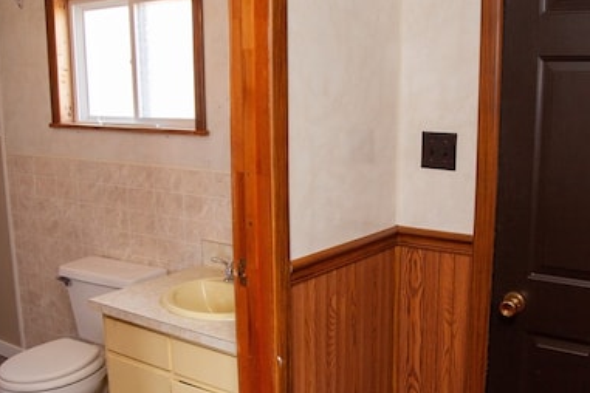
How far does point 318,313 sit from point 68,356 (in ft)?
4.62

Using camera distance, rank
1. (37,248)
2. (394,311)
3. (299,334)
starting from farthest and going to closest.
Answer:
(37,248)
(394,311)
(299,334)

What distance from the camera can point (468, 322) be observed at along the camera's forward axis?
2068mm

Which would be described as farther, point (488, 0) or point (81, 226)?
point (81, 226)

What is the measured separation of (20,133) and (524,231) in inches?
109

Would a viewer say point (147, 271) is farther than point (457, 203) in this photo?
Yes

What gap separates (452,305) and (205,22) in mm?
1478

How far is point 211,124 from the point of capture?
9.05ft

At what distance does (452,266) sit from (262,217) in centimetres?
74

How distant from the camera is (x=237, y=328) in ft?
5.92

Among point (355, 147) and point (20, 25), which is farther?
point (20, 25)

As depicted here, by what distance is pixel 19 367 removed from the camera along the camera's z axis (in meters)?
2.74

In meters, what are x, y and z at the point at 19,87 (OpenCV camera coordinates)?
(-1.41, -0.56, 3.60)

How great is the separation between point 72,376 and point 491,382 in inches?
65.1

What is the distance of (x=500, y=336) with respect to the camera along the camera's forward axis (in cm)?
201

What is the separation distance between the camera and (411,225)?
7.10ft

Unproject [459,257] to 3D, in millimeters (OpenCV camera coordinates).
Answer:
(528, 196, 2068)

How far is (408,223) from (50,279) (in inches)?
89.7

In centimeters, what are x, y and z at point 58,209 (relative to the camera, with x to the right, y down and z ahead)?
(-121, 7, 354)

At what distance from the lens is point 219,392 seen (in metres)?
2.11

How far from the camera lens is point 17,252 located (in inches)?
151

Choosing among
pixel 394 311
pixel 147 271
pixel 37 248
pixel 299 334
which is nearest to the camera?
pixel 299 334

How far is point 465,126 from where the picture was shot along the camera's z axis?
79.0 inches
